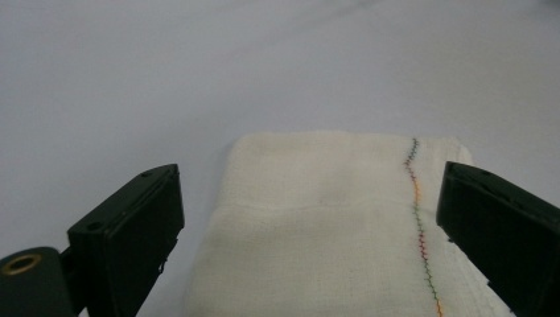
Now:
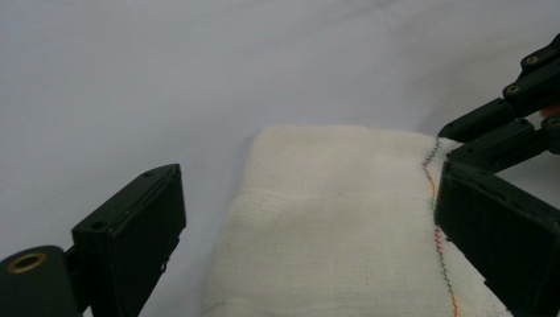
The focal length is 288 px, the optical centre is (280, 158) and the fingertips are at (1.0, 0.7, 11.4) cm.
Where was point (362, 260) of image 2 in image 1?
[346, 271]
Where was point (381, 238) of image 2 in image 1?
[364, 247]
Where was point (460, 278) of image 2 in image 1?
[445, 284]
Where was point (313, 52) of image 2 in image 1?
[296, 53]
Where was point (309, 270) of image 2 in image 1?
[292, 283]
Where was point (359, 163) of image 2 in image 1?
[341, 169]
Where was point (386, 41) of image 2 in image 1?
[369, 42]
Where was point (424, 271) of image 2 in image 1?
[409, 278]
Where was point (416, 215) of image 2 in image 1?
[400, 221]
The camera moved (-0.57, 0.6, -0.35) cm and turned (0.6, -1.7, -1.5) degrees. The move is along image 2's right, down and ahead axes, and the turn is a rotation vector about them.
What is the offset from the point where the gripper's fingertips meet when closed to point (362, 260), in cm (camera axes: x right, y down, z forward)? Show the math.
Match in image 1: (346, 271)
Lens distortion: small
With the camera's turn undone = (346, 271) rotated by (-0.6, 1.7, 1.5) degrees = (352, 277)
Shift in y = 277 - 260 = 17 px
Pixels from centre = 277 - 158 = 119 px
Depth = (focal length * move down - pixels from centre * move ahead) / shift = (288 * 0.6 - 119 * (-0.35)) / 17 = (172.8 - (-41.65)) / 17 = 214.45 / 17 = 12.6 cm
Right of the camera = (x - centre x) * depth / focal length = (362 - 280) * 12.6 / 288 = 3.6 cm
Down from the camera = (y - centre y) * depth / focal length = (260 - 158) * 12.6 / 288 = 4.5 cm
From the fingertips = (right, down, depth) - fingertips = (3.6, 4.5, 12.6) - (1.0, 0.7, 11.4) = (2.6, 3.8, 1.2) cm
Would closing now pinch that exact spot? no
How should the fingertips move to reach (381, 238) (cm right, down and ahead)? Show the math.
Match in image 1: (364, 247)
Lens distortion: small
With the camera's turn undone = (364, 247) rotated by (-0.6, 1.7, 1.5) degrees = (371, 253)
Shift in y = 253 - 238 = 15 px
Pixels from centre = 253 - 158 = 95 px
Depth = (focal length * move down - pixels from centre * move ahead) / shift = (288 * 0.6 - 95 * (-0.35)) / 15 = (172.8 - (-33.25)) / 15 = 206.05 / 15 = 13.7 cm
Right of the camera = (x - centre x) * depth / focal length = (381 - 280) * 13.7 / 288 = 4.8 cm
Down from the camera = (y - centre y) * depth / focal length = (238 - 158) * 13.7 / 288 = 3.8 cm
From the fingertips = (right, down, depth) - fingertips = (4.8, 3.8, 13.7) - (1.0, 0.7, 11.4) = (3.8, 3.1, 2.3) cm
Would closing now pinch that exact spot? no
